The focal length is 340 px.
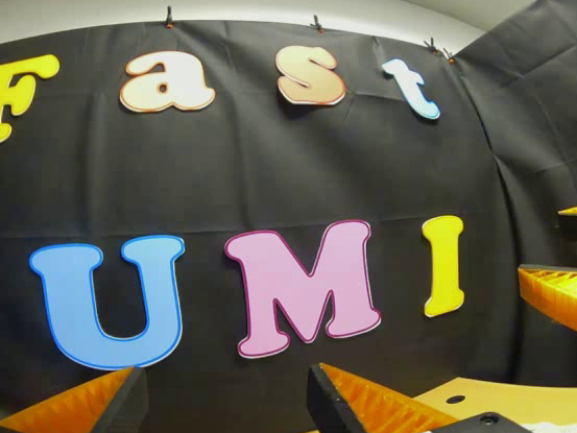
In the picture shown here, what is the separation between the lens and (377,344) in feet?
2.634

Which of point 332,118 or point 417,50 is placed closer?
point 332,118

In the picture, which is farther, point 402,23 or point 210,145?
point 402,23

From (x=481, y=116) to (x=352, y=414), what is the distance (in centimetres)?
136.5

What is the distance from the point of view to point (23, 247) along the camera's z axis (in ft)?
1.832

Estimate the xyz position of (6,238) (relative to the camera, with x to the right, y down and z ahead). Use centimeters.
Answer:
(-62.1, 5.6, 54.8)

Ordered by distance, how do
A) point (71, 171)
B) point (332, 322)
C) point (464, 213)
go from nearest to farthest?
1. point (71, 171)
2. point (332, 322)
3. point (464, 213)

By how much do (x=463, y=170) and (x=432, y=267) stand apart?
0.369 metres

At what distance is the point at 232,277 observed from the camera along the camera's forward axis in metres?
0.708

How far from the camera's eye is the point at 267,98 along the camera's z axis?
2.618ft

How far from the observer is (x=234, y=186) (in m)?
0.732

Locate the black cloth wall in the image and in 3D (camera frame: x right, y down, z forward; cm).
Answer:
[226,182], at (-13.6, -8.7, 72.9)

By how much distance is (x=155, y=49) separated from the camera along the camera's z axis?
2.436 feet

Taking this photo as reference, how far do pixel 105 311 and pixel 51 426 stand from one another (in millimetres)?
643

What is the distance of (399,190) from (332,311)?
1.309 feet

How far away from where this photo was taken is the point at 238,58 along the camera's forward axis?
803 millimetres

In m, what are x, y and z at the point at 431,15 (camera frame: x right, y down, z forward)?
(1.106, -1.584, 1.807)

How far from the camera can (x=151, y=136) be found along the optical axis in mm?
694
